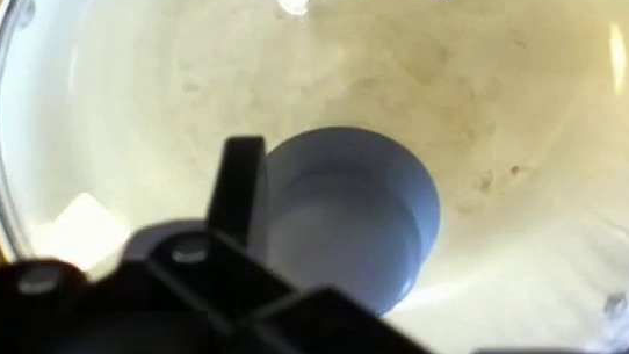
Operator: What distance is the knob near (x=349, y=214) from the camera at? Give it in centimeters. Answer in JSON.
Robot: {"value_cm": 24.9}
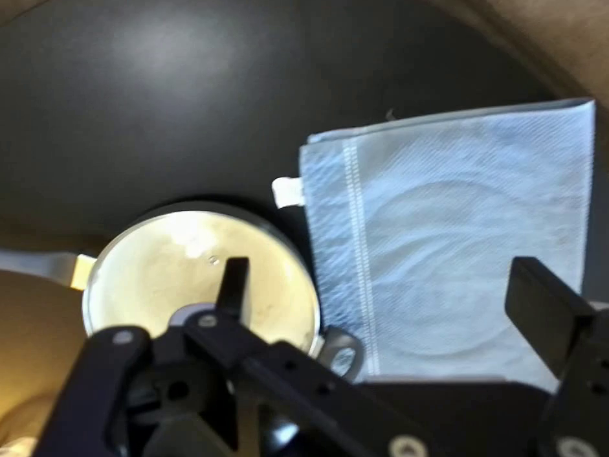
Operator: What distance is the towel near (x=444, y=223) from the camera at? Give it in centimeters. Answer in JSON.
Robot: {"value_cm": 58.7}
